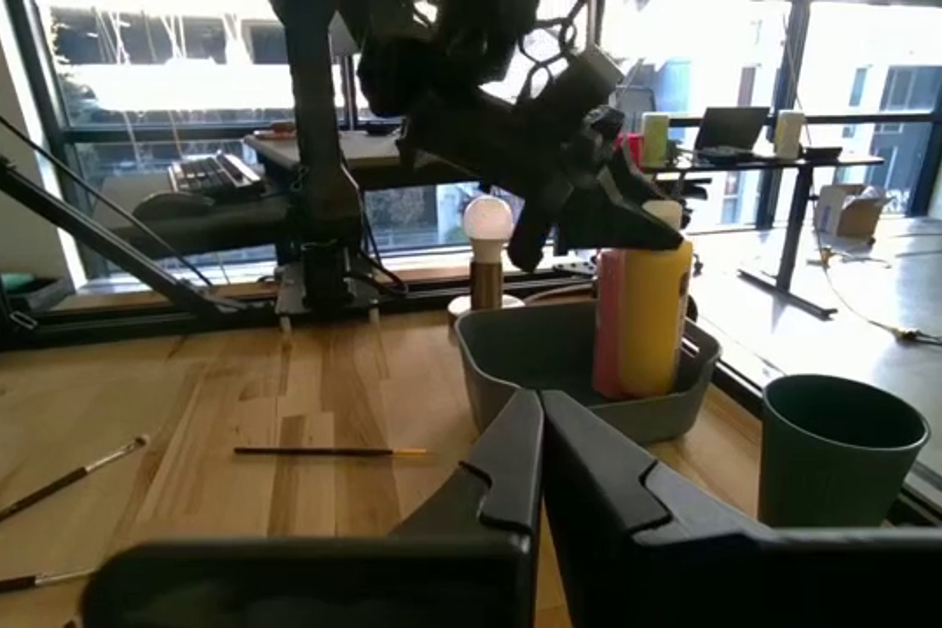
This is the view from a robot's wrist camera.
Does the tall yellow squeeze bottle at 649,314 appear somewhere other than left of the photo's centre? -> Yes
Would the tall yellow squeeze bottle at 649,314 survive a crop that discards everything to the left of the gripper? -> Yes
